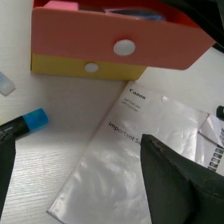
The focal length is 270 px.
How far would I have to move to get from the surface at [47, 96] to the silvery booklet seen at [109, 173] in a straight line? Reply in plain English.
About 153 millimetres apart.
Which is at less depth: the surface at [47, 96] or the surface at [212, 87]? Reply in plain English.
The surface at [47, 96], it seems.
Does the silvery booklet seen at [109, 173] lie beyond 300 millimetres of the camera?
Yes.
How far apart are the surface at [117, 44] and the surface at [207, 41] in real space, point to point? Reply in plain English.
Estimated: 97 millimetres.
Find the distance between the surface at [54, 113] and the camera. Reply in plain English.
Roughly 418 millimetres from the viewpoint.
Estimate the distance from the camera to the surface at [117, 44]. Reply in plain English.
268 millimetres, roughly.
